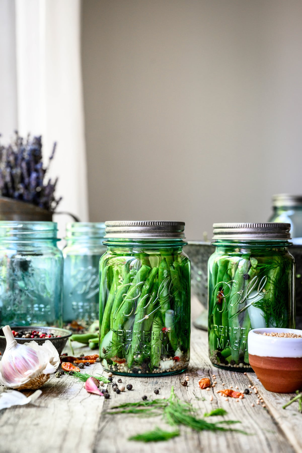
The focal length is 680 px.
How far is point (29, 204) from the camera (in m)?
0.802
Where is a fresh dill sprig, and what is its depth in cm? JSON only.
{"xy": [174, 414], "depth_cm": 51.9}
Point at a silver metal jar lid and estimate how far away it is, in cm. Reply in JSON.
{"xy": [144, 229], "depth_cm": 61.1}
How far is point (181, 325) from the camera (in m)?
0.617
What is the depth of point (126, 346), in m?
0.605
